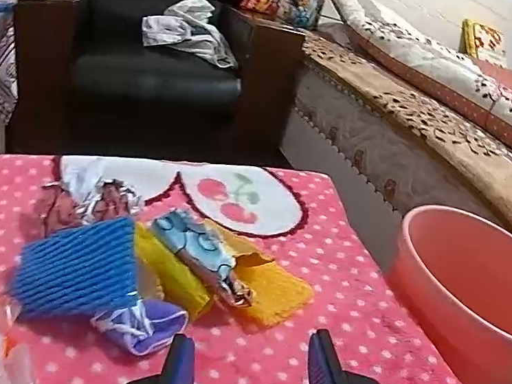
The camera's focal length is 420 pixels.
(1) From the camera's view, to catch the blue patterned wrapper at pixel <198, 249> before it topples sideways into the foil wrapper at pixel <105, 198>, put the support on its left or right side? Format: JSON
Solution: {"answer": "left"}
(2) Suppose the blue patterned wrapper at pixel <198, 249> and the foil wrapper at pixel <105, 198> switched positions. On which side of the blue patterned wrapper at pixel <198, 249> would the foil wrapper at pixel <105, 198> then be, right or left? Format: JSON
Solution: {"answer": "right"}
